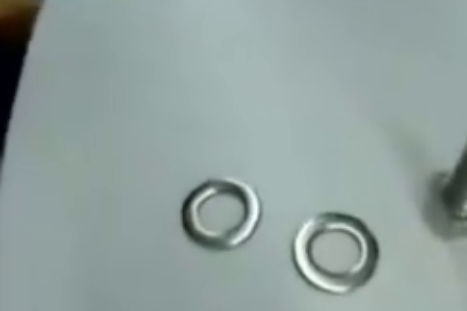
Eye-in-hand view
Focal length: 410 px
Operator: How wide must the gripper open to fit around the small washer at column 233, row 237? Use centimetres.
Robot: 3.6 cm
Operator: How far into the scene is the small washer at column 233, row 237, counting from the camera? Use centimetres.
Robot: 17.6 cm
